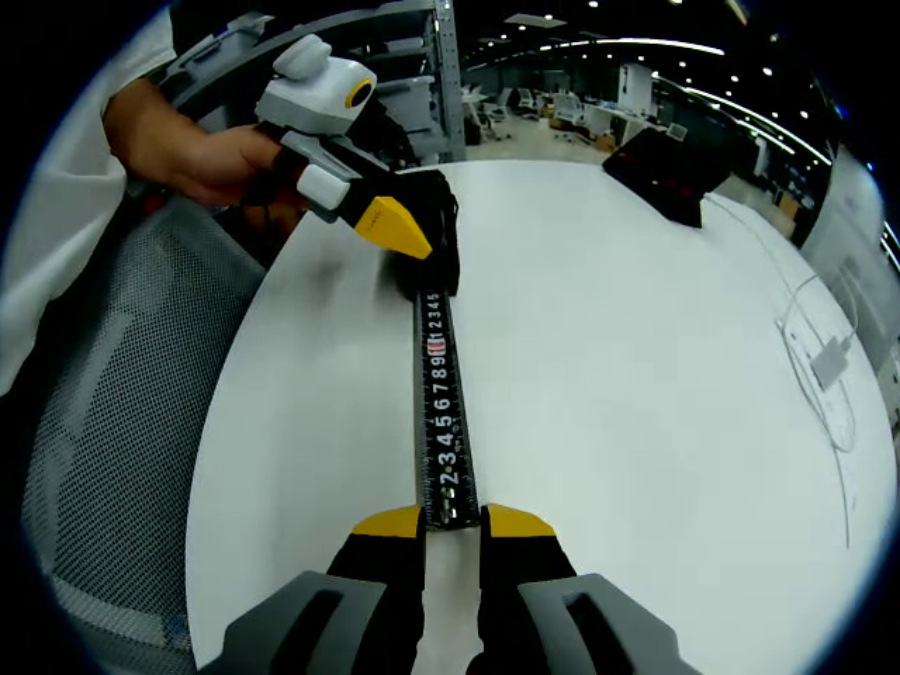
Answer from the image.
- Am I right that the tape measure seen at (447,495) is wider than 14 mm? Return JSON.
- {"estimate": true}
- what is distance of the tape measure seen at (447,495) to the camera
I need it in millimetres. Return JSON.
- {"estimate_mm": 113}
